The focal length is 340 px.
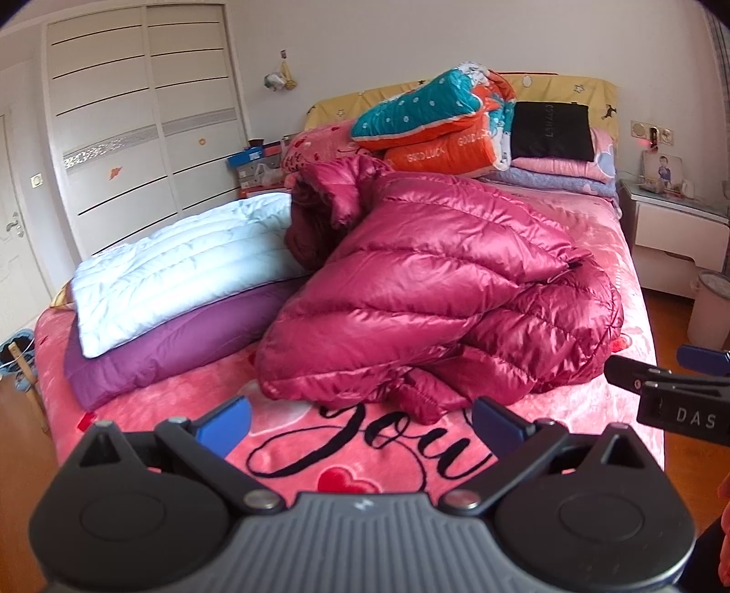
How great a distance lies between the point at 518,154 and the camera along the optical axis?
1155mm

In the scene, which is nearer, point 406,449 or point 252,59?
point 406,449

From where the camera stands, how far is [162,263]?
1.402 feet

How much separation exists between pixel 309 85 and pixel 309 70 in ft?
0.382

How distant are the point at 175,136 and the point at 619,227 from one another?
2.740 meters

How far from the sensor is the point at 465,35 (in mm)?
1304

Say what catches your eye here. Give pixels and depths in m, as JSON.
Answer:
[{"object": "pink bed", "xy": [292, 456], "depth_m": 0.296}, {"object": "folded pale blue jacket", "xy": [183, 269], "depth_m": 0.425}, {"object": "wardrobe", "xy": [137, 137], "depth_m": 1.770}]

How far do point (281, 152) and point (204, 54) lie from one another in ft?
3.997

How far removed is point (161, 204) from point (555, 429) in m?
2.636

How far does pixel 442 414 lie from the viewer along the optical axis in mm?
304

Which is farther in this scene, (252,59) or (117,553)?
(252,59)

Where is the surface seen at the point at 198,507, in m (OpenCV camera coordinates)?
(-0.032, 0.037, 0.053)

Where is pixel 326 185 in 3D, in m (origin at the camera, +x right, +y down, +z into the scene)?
(-0.041, -0.143, 0.346)

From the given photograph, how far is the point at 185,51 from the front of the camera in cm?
181.8

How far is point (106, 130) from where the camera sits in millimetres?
1563

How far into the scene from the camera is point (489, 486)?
0.064 metres

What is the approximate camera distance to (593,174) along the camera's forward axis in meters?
1.021

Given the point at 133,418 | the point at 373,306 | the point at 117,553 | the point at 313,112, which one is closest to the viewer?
the point at 117,553
